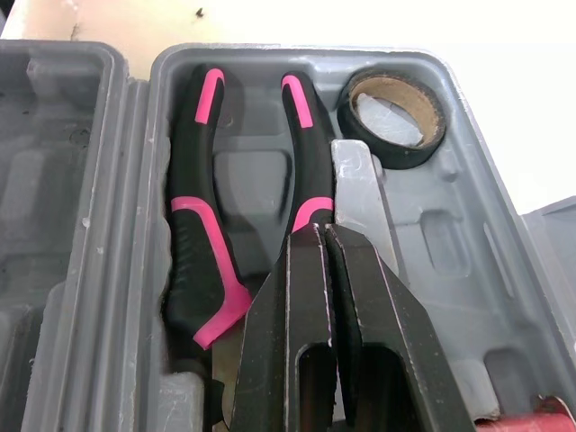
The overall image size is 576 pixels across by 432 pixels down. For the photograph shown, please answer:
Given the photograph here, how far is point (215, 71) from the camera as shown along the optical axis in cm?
12.4

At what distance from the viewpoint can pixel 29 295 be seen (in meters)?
0.097

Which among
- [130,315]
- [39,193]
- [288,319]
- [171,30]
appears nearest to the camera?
[288,319]

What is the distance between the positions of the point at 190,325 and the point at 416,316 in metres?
0.053

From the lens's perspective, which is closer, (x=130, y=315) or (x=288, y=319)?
(x=288, y=319)

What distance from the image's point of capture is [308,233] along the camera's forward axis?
0.310ft

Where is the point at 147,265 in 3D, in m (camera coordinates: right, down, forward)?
(-0.036, 0.012, 0.090)

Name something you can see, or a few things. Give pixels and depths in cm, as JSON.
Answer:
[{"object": "black tape roll", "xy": [392, 120], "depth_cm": 13.2}, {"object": "pink-and-black pliers", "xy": [197, 243], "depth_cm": 9.6}]

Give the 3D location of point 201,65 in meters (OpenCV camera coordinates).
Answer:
(-0.031, -0.054, 0.125)

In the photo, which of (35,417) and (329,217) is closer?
(35,417)

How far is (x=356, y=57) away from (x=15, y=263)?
0.428 ft

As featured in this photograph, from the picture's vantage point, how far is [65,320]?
0.079 m

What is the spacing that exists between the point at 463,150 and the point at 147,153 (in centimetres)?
10.3

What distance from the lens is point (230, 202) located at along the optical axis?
0.114m

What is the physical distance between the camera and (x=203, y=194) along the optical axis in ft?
0.342

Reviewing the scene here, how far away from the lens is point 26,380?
9.0 cm

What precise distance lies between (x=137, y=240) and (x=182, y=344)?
0.029 meters

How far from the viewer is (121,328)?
8.2 centimetres
